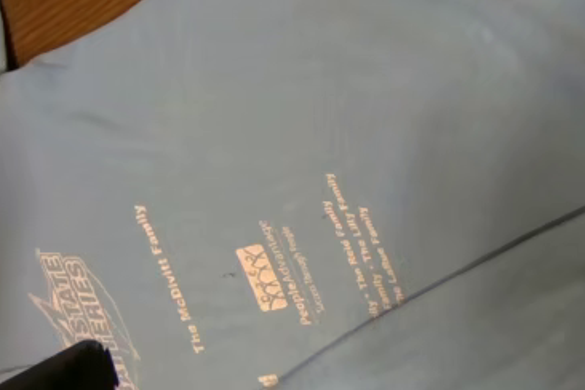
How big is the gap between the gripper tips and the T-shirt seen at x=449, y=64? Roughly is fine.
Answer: About 19 centimetres
